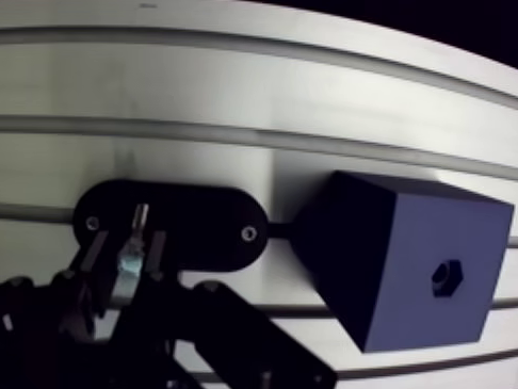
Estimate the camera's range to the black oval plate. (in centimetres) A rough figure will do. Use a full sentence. The estimated depth of the black oval plate from the camera is 21 cm.
